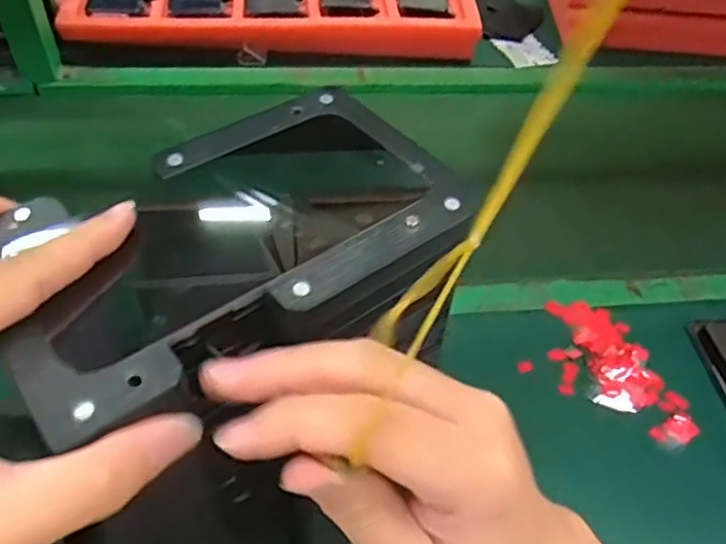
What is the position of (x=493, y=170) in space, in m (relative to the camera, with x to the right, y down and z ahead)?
(0.178, -0.138, 0.872)

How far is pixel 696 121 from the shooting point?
3.468ft

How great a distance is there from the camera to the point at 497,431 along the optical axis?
209mm

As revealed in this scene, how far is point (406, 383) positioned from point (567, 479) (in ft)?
1.298

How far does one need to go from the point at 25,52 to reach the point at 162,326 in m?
0.723

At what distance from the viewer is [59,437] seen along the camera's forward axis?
0.626 feet

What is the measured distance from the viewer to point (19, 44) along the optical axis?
0.781m

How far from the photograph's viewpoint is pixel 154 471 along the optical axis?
196 millimetres

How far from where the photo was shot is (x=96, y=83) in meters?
0.837

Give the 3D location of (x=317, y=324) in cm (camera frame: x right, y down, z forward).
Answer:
(-1.7, 2.0, 24.2)

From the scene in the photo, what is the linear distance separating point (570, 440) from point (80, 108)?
68.7 cm

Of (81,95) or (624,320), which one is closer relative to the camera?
(624,320)

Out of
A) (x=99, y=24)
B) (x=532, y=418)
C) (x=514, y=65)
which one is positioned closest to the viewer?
(x=532, y=418)

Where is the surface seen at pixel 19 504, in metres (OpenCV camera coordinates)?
(-0.097, 0.066, 0.182)

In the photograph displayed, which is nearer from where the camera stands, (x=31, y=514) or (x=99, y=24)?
(x=31, y=514)

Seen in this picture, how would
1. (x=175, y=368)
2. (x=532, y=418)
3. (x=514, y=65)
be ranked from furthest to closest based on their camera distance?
(x=514, y=65)
(x=532, y=418)
(x=175, y=368)

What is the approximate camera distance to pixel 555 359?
0.570m

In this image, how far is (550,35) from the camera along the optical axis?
101.0cm

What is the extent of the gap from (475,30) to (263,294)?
735 mm

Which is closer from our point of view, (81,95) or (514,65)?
(81,95)

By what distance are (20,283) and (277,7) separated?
0.754m

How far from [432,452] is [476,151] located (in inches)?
28.18

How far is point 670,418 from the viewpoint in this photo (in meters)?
0.531
